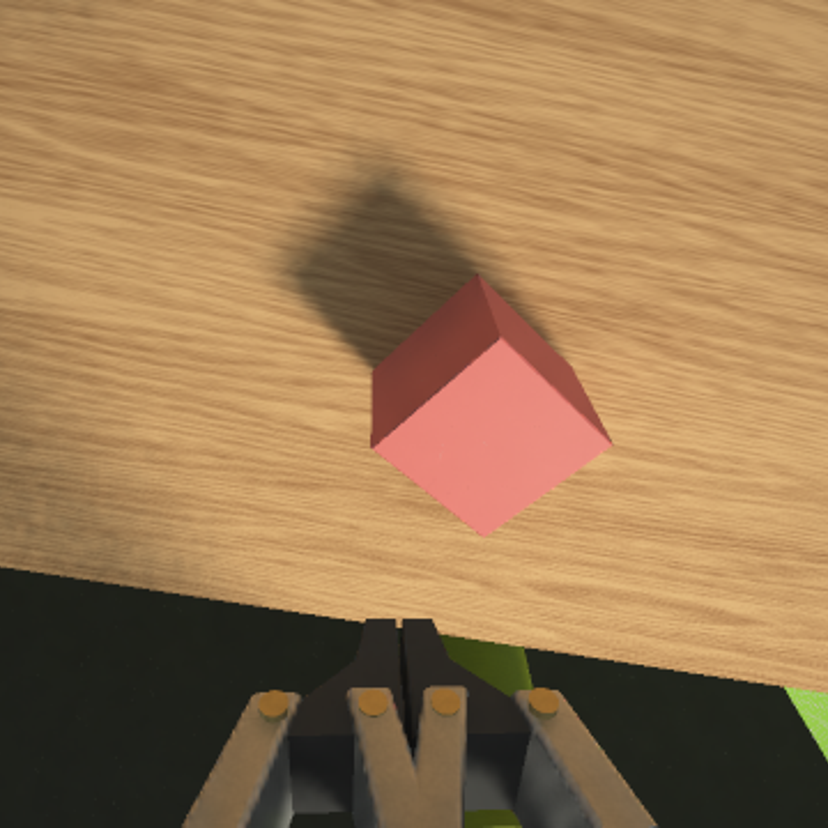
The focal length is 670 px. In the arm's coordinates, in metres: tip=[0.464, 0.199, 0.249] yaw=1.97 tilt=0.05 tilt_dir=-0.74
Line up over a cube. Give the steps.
Cube: at (481, 410)
Where the gripper would land: (387, 325)
Offset right in the image ≈ 0.029 m
Offset up in the image ≈ -0.004 m
Image right, in the arm's axes = (cos(yaw), sin(yaw)) = (cos(1.97), sin(1.97)) = (-0.389, 0.921)
Image up, in the arm's axes = (-sin(yaw), cos(yaw)) = (-0.921, -0.389)
Move = offset right · image right + offset up · image up = 0.029 · (-0.389, 0.921) + (-0.004) · (-0.921, -0.389) = (-0.008, 0.028) m
Goal = tip + move = (0.464, 0.199) + (-0.008, 0.028) = (0.456, 0.227) m
Distance to move = √((-0.008)² + 0.028²) = 0.029 m
Lined up to begin with (within 0.02 m)? 0.029 ≥ 0.02, so no
